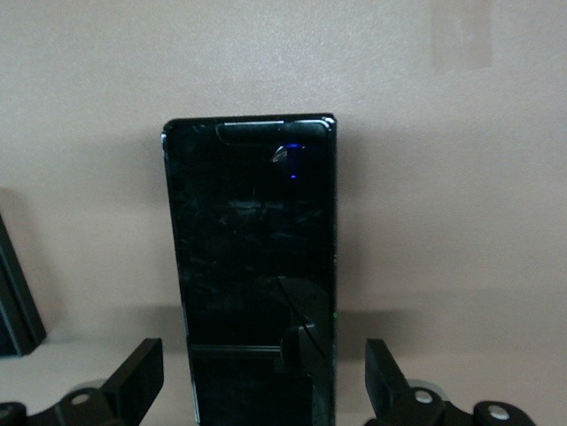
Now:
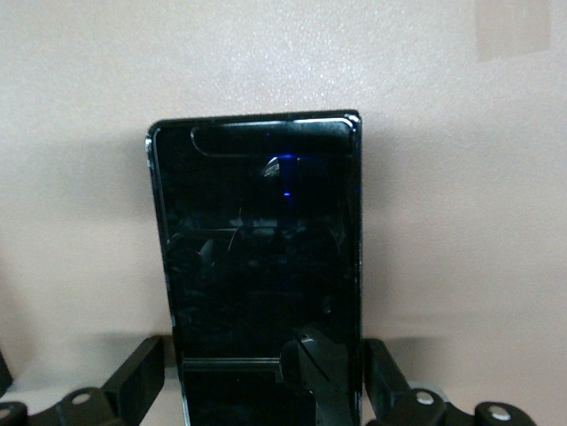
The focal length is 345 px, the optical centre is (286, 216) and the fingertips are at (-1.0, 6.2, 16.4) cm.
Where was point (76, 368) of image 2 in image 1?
[100, 326]
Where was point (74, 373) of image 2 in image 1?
[98, 330]
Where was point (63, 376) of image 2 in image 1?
[89, 333]
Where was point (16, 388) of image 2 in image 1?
[49, 340]
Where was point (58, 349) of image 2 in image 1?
[85, 309]
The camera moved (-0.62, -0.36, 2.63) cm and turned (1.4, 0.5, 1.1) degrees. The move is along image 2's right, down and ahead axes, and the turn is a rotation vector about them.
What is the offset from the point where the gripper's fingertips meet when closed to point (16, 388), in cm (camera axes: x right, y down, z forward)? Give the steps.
Match in image 1: (49, 340)
Lens distortion: small
Without the rotation = (49, 340) rotated by (-1.4, -0.5, -1.1) degrees = (45, 355)
Parallax in y = 355 - 388 = -33 px
Pixels from centre = 355 - 216 = 139 px
Depth = (focal length * move down - pixels from centre * move ahead) / parallax = (345 * (-0.36) - 139 * 2.63) / (-33) = (-124.2 - 365.57) / (-33) = -489.77 / (-33) = 14.8 cm
Right of the camera = (x - centre x) * depth / focal length = (16 - 286) * 14.8 / 345 = -11.6 cm
Down from the camera = (y - centre y) * depth / focal length = (388 - 216) * 14.8 / 345 = 7.4 cm
From the fingertips = (right, down, depth) - fingertips = (-11.6, 7.4, 14.8) - (-1.0, 6.2, 16.4) = (-10.6, 1.2, -1.6) cm
Between the fingers? no
